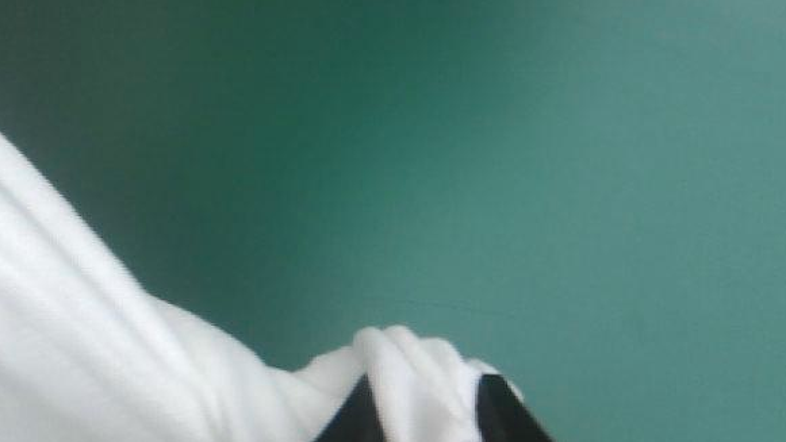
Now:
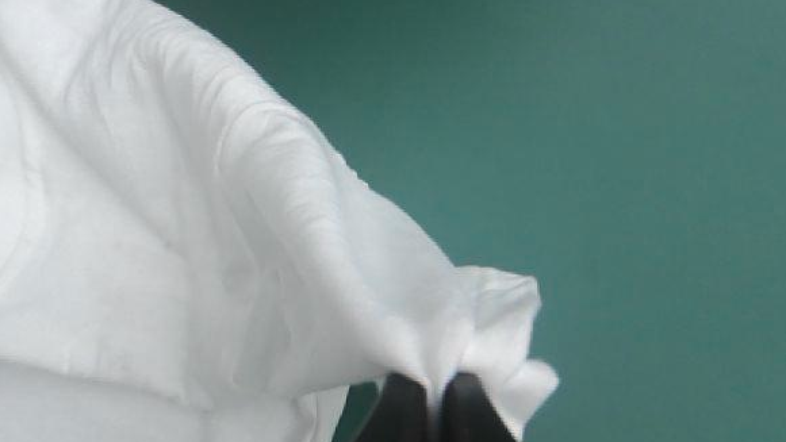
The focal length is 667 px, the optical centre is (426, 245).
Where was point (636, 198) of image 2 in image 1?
[687, 241]
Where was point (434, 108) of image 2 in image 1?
[457, 164]
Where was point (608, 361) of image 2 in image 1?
[673, 428]
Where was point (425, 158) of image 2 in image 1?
[450, 216]
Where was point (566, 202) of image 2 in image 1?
[608, 251]
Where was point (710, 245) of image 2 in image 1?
[780, 288]
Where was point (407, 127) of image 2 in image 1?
[430, 186]
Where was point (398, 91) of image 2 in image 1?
[418, 149]
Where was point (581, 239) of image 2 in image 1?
[628, 291]
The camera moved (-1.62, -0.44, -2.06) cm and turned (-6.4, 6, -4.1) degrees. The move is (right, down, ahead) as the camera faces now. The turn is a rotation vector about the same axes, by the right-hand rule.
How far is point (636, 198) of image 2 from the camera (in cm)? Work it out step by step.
Match in image 1: (687, 241)
Lens distortion: small
Corrected for the turn = (687, 241) rotated by (6.4, -6, 4.1) degrees = (613, 183)
Disparity in x = 613 − 636 = -23 px
Pixels from centre = 613 − 426 = 187 px
Depth = (focal length × move right − pixels from centre × move ahead) ÷ disparity = (667 × (-1.62) − 187 × (-2.06)) ÷ (-23) = (-1080.54 − (-385.22)) ÷ (-23) = -695.32 ÷ (-23) = 30.2 cm
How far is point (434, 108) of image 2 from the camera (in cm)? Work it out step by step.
Match in image 1: (457, 164)
Lens distortion: small
Corrected for the turn = (457, 164) rotated by (6.4, -6, 4.1) degrees = (396, 87)
Disparity in x = 396 − 434 = -38 px
Pixels from centre = 396 − 426 = -30 px
Depth = (focal length × move right − pixels from centre × move ahead) ÷ disparity = (667 × (-1.62) − (-30) × (-2.06)) ÷ (-38) = (-1080.54 − 61.8) ÷ (-38) = -1142.34 ÷ (-38) = 30.1 cm
